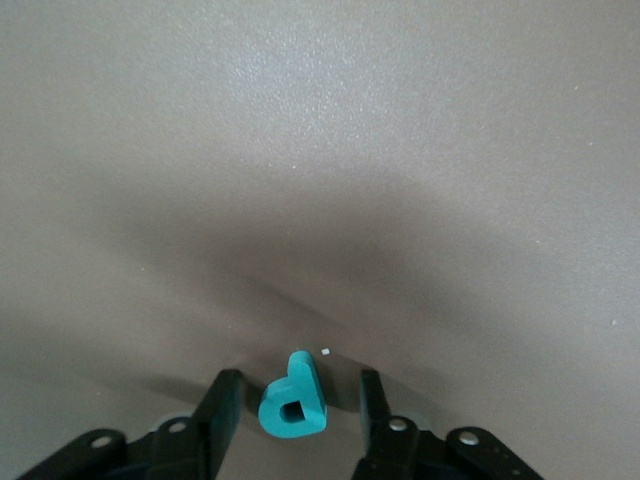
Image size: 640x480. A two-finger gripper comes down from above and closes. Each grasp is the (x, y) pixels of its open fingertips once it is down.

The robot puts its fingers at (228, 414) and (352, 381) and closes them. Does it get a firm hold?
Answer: Yes

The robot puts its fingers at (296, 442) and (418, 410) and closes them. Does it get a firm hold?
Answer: No

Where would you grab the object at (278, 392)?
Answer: [[237, 415], [344, 378]]

